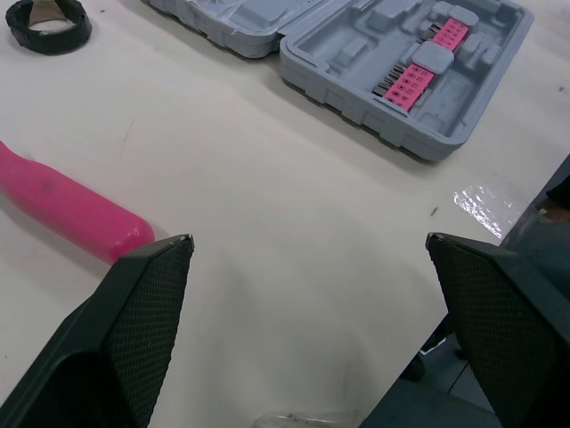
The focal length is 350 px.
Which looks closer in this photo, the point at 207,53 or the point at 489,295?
the point at 489,295

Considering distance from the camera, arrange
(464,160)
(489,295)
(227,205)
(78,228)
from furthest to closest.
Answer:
(464,160)
(227,205)
(78,228)
(489,295)

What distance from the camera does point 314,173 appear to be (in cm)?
17.7

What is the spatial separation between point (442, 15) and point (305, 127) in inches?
6.51

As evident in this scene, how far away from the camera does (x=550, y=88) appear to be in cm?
24.8

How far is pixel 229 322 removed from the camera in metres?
0.134

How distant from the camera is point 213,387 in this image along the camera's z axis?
0.121 metres

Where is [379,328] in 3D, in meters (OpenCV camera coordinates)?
(0.039, 0.045, 0.140)

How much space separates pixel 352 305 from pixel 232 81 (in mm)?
146

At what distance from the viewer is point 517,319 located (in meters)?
0.064

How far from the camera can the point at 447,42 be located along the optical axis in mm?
236

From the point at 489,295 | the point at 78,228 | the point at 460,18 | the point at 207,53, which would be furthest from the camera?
the point at 460,18

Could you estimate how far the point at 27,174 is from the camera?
136 millimetres

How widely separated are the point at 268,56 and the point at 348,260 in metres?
0.146

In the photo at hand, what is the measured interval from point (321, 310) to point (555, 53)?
0.301 m

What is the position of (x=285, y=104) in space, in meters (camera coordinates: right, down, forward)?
(0.001, -0.065, 0.202)

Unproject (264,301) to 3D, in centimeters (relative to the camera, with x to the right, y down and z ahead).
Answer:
(-0.8, 3.4, 14.0)

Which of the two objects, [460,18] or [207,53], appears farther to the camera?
[460,18]

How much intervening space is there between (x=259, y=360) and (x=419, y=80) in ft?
0.595

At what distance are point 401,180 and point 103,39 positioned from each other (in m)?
0.201

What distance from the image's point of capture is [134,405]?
0.212ft

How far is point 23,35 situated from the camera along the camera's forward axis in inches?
7.79

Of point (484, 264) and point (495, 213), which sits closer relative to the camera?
point (484, 264)
